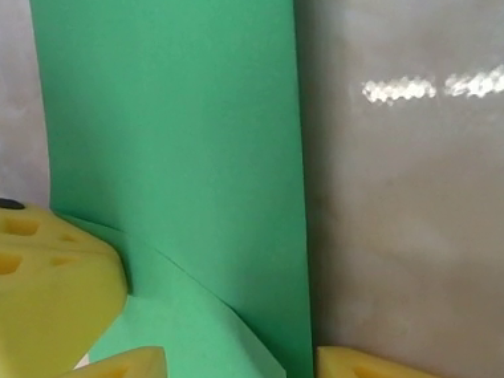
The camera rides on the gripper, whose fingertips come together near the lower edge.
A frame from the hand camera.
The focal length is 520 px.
Is the tool tip left of the green paper @ (173, 89)? Answer yes or no.
no
fingertips to the green paper @ (173, 89), forward component along the gripper's pointing direction only? (in millimetres) A rough figure will do. Reply in plain English.
That'd be 33 millimetres.
Up or down in the image to point at the green paper @ (173, 89)? Reply in plain English.
Up in the wrist-cam view.
